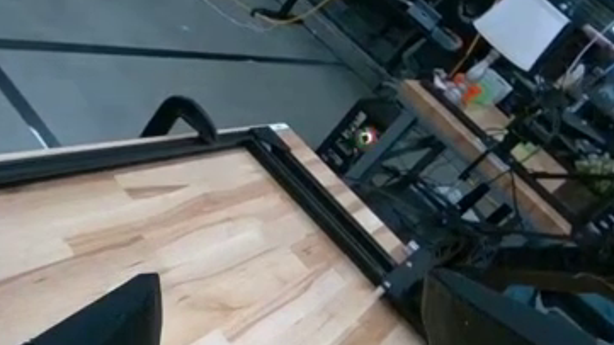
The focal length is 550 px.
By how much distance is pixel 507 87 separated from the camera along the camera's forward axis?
257.8cm

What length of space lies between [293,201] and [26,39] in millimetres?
1996

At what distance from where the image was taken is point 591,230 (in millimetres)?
2151

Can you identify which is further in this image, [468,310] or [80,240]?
[80,240]

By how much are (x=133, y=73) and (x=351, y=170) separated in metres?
1.191

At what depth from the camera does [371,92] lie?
5288 mm

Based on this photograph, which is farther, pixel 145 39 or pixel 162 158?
pixel 145 39

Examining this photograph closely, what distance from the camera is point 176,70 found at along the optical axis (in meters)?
3.043

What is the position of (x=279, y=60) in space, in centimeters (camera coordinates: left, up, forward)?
(22.6, 87.5, 436.8)

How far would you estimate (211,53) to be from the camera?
140.40 inches

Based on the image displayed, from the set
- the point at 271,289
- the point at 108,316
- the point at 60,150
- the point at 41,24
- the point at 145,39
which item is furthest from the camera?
the point at 145,39

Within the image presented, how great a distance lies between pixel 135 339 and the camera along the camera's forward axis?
8.2 cm

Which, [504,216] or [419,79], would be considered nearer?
[419,79]

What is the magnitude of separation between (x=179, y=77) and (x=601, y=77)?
8.478ft

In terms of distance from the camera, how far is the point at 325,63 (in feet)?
16.758

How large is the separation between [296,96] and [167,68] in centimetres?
121.8

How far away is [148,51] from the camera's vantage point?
9.845ft

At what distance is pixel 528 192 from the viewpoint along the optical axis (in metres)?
2.099

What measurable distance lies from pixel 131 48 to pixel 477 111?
5.808 feet

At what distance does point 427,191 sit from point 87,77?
2047mm

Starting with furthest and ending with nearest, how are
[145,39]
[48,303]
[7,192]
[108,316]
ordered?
[145,39] > [7,192] > [48,303] > [108,316]

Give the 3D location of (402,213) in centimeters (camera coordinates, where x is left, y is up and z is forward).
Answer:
(-52.4, -23.3, 317.6)

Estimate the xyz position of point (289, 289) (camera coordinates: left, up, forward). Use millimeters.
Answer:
(23, -148, 691)
